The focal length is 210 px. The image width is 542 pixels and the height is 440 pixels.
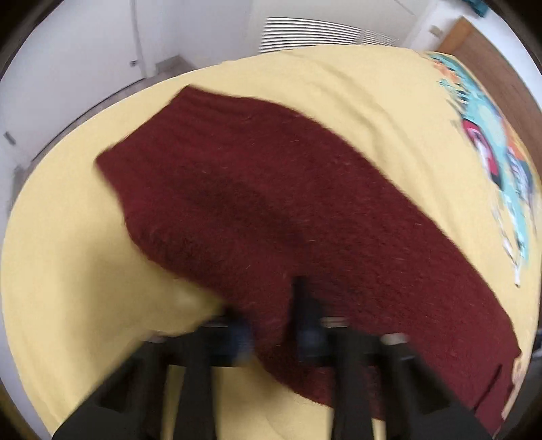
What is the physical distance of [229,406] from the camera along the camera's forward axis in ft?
0.36

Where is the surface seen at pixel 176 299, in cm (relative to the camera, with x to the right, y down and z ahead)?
(-6.6, 4.8, 12.7)

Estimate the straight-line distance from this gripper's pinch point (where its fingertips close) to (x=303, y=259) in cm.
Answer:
2.7

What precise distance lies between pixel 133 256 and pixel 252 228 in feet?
0.30

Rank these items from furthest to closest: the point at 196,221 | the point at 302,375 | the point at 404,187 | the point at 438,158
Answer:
the point at 438,158 → the point at 404,187 → the point at 196,221 → the point at 302,375

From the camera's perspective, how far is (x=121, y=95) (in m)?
0.78

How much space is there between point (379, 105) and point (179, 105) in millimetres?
261

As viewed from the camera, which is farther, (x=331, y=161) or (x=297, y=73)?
(x=297, y=73)

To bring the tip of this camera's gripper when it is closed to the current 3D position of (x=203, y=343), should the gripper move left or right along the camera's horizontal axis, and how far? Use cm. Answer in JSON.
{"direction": "left", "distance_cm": 2.5}

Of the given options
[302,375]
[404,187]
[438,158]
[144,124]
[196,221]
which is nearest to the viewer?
[302,375]

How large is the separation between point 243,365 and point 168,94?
0.897ft

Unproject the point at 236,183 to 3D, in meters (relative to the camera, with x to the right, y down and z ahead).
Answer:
(-0.026, -0.033, 0.148)

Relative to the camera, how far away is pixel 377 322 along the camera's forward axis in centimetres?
13.1

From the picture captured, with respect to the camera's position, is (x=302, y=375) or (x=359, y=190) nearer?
(x=302, y=375)

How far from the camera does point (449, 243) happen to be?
167 mm

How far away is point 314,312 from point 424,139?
0.31 metres

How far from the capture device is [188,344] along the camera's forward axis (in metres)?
0.07

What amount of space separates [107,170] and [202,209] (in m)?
0.11

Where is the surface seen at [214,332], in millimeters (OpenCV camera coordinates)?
(-23, 41, 74)

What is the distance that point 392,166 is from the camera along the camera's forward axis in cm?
19.7

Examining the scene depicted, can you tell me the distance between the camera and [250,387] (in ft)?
0.39

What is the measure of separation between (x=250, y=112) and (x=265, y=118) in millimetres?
17

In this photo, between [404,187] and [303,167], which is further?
[404,187]

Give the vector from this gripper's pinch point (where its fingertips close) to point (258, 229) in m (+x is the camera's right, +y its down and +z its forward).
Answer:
(-0.009, -0.034, 0.010)

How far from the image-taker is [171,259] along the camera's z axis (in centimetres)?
12.5

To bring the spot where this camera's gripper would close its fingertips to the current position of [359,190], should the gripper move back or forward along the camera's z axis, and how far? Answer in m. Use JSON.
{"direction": "forward", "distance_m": 0.036}

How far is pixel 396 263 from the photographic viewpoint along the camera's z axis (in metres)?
0.15
